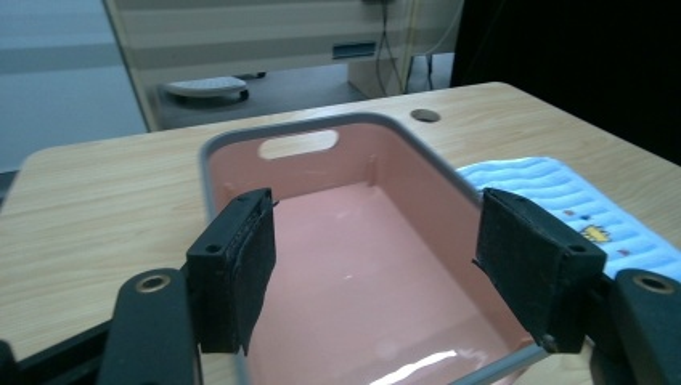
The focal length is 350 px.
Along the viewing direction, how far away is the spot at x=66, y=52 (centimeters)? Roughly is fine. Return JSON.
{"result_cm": 109}
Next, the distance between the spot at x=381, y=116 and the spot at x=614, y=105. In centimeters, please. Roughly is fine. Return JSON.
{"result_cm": 102}
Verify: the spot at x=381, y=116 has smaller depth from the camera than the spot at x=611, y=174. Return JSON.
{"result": true}
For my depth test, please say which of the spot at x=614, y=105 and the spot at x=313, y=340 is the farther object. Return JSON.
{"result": "spot at x=614, y=105"}
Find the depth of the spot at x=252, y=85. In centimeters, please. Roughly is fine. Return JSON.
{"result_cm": 204}
